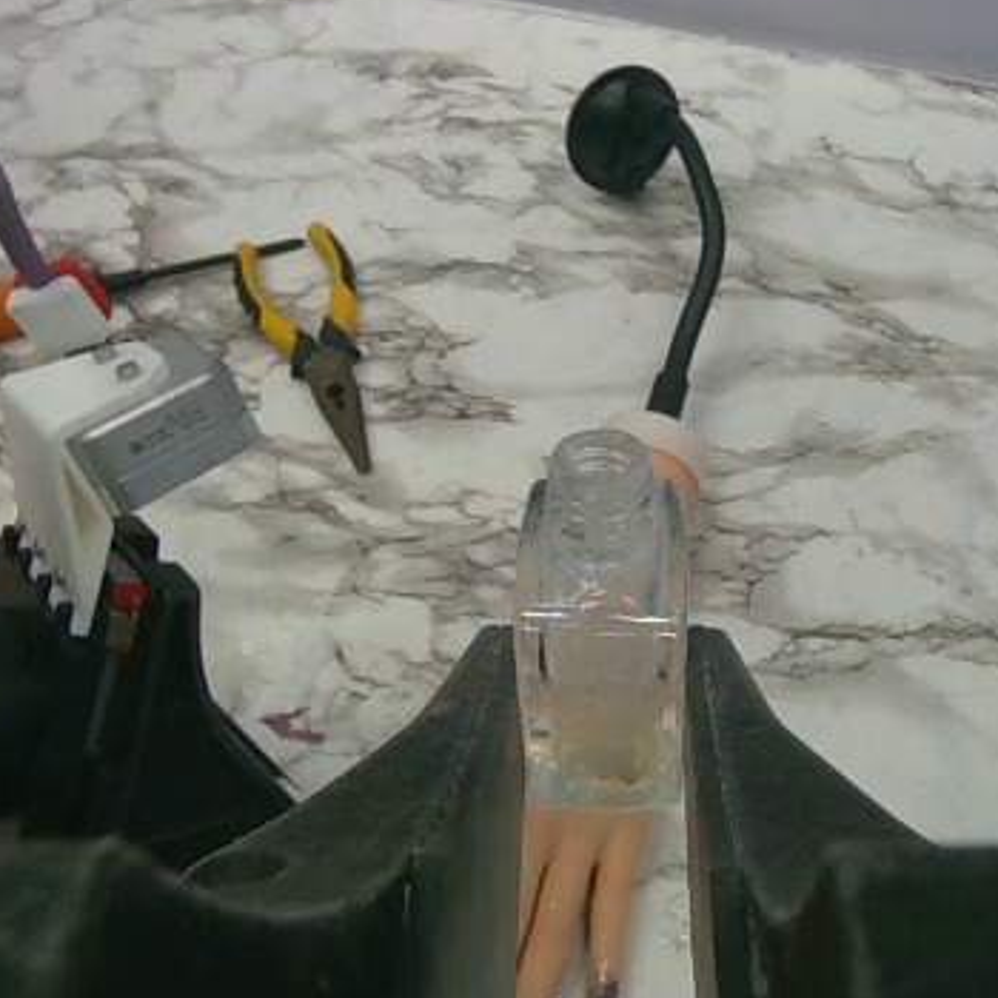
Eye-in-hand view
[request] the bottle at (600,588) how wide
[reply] About 1.9cm.
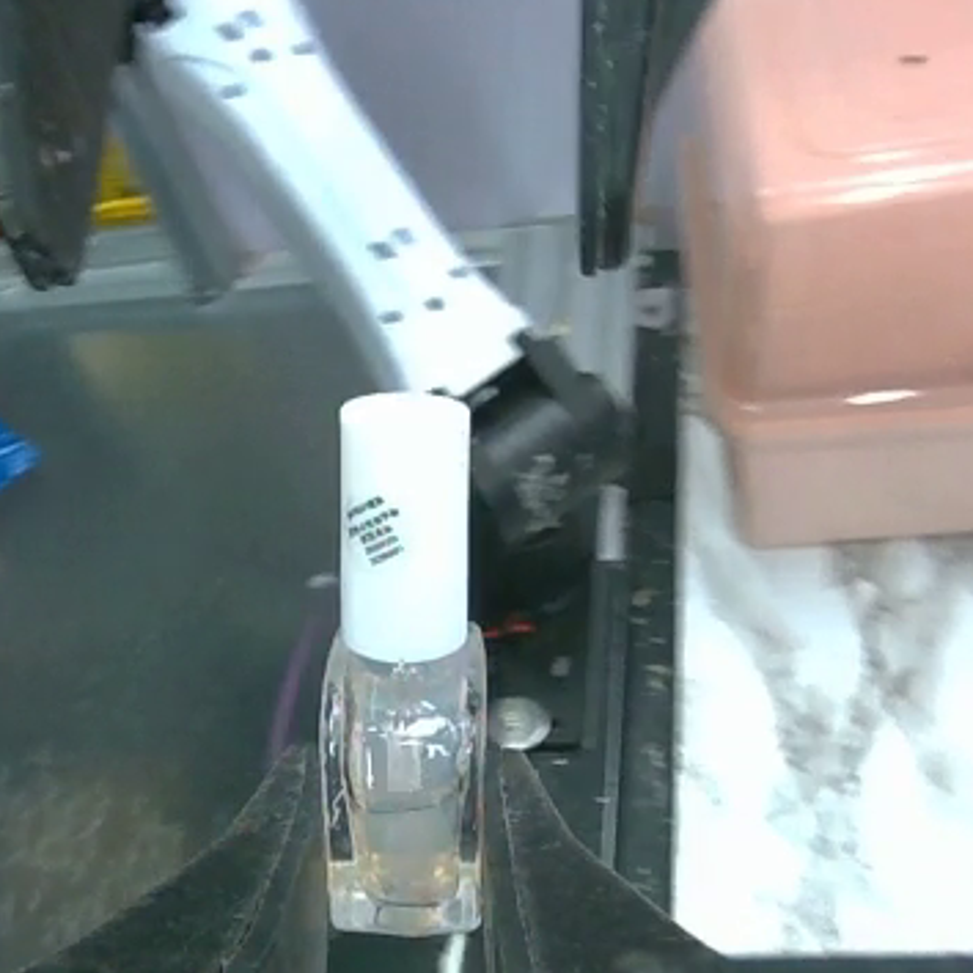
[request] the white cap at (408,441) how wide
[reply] About 1.5cm.
